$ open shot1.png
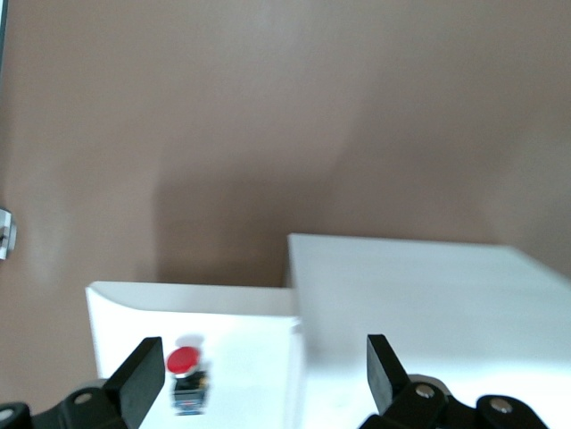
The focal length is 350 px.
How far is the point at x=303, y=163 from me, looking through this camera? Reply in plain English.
The photo places the point at x=303, y=163 at a depth of 20 in.
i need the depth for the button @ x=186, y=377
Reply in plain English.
The button @ x=186, y=377 has a depth from the camera of 16 in.
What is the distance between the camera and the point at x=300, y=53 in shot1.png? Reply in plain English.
The camera depth at the point at x=300, y=53 in shot1.png is 18 in.
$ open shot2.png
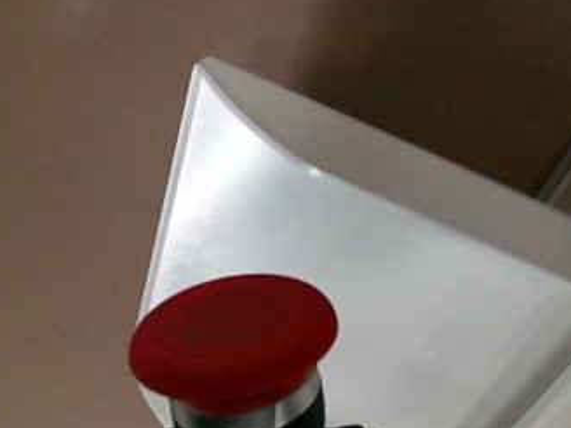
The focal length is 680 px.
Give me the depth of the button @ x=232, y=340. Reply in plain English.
The button @ x=232, y=340 sits 5 in from the camera.
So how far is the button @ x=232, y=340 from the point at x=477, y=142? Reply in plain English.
The distance of the button @ x=232, y=340 from the point at x=477, y=142 is about 16 in.
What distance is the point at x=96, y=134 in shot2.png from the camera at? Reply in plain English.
Along the camera's viewing axis, the point at x=96, y=134 in shot2.png is 23 in out.
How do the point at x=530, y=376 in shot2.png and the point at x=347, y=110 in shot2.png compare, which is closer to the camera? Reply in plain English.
Weighing the point at x=530, y=376 in shot2.png against the point at x=347, y=110 in shot2.png for camera distance, the nearer is the point at x=530, y=376 in shot2.png.
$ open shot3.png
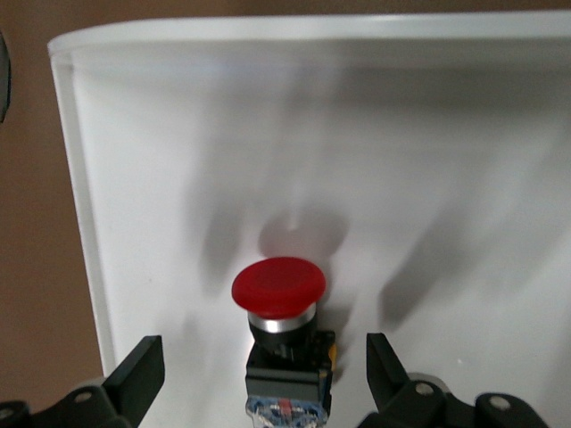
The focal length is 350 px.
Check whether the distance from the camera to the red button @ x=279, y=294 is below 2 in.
No
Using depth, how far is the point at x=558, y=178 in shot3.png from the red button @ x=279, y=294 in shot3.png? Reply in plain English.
distance from the point at x=558, y=178 in shot3.png to the red button @ x=279, y=294 in shot3.png is roughly 4 in
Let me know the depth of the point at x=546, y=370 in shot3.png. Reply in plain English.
Relative to the camera, the point at x=546, y=370 in shot3.png sits at a depth of 6 in.
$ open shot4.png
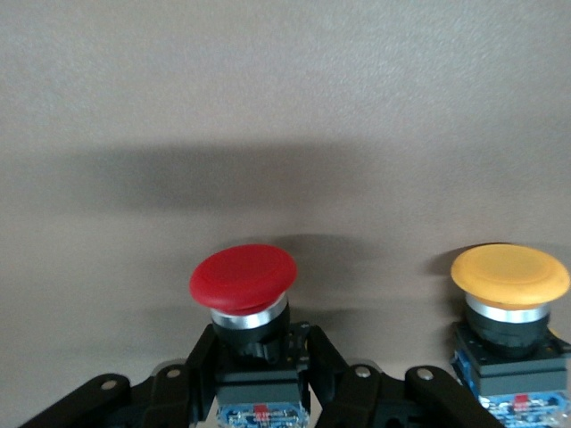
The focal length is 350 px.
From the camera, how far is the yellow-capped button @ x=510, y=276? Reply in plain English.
The range from the camera to the yellow-capped button @ x=510, y=276 is 5 in.
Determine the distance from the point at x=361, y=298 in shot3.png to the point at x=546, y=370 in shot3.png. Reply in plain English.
The segment joining the point at x=361, y=298 in shot3.png and the point at x=546, y=370 in shot3.png has a length of 3 in.
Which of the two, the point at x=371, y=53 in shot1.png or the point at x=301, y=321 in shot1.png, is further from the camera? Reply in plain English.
Checking the point at x=371, y=53 in shot1.png against the point at x=301, y=321 in shot1.png, the farther from the camera turns out to be the point at x=371, y=53 in shot1.png.
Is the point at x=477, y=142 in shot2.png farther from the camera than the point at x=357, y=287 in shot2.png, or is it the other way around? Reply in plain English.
Of the point at x=477, y=142 in shot2.png and the point at x=357, y=287 in shot2.png, the more remote from the camera is the point at x=477, y=142 in shot2.png.
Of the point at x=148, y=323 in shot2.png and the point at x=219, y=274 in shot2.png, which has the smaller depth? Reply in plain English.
When the point at x=148, y=323 in shot2.png and the point at x=219, y=274 in shot2.png are compared by distance to the camera, the closer is the point at x=148, y=323 in shot2.png.
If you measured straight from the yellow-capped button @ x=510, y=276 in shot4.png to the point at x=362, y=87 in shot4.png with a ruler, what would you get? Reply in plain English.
From the yellow-capped button @ x=510, y=276 in shot4.png to the point at x=362, y=87 in shot4.png it is 3 in.
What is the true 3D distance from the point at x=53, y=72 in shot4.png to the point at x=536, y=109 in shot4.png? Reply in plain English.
The distance from the point at x=53, y=72 in shot4.png to the point at x=536, y=109 in shot4.png is 8 in.
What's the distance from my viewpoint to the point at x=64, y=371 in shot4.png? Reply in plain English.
Relative to the camera, the point at x=64, y=371 in shot4.png sits at a depth of 7 in.
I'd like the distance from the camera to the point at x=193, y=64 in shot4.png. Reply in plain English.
The point at x=193, y=64 in shot4.png appears at a camera distance of 5 in.
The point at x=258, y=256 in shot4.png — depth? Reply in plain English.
The z-distance from the camera to the point at x=258, y=256 in shot4.png is 5 in.
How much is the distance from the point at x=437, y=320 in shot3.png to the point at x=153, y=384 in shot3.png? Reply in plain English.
Measured in 3D, the distance from the point at x=437, y=320 in shot3.png to the point at x=153, y=384 in shot3.png is 5 in.
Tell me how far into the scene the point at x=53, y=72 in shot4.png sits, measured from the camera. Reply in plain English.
Relative to the camera, the point at x=53, y=72 in shot4.png sits at a depth of 6 in.
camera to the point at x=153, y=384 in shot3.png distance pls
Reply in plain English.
The camera sees the point at x=153, y=384 in shot3.png at a depth of 5 in.
